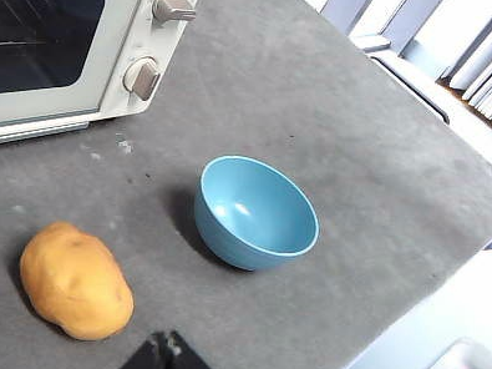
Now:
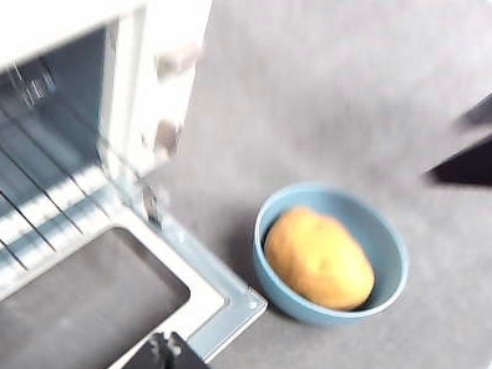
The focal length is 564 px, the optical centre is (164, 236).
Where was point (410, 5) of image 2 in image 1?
[355, 85]
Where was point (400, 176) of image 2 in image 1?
[324, 194]
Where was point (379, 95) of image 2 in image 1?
[318, 135]
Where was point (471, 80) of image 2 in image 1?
[392, 148]
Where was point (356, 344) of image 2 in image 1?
[265, 296]
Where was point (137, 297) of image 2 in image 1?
[87, 210]
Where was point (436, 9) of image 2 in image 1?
[374, 94]
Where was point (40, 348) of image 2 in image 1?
out of view
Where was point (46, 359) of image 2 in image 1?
out of view
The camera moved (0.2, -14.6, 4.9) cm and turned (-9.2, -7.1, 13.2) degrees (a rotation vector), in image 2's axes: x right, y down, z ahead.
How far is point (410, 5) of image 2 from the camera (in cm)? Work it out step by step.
Match in image 1: (355, 85)
Lens distortion: small
Without the rotation = (355, 85) rotated by (9.2, 7.1, -13.2) degrees = (396, -81)
Parallax in y = -81 − 5 = -86 px
Pixels from centre = -81 − 236 = -317 px
Depth = (focal length × move down − pixels from centre × move ahead) / parallax = (564 × (-14.6) − (-317) × 4.9) / (-86) = (-8234.4 − (-1553.3)) / (-86) = -6681.1 / (-86) = 77.7 cm
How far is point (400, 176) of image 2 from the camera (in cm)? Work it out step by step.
Match in image 1: (324, 194)
Lens distortion: small
Without the rotation = (324, 194) rotated by (9.2, 7.1, -13.2) degrees = (383, 51)
Parallax in y = 51 − 176 = -125 px
Pixels from centre = 51 − 236 = -185 px
Depth = (focal length × move down − pixels from centre × move ahead) / parallax = (564 × (-14.6) − (-185) × 4.9) / (-125) = (-8234.4 − (-906.5)) / (-125) = -7327.9 / (-125) = 58.6 cm
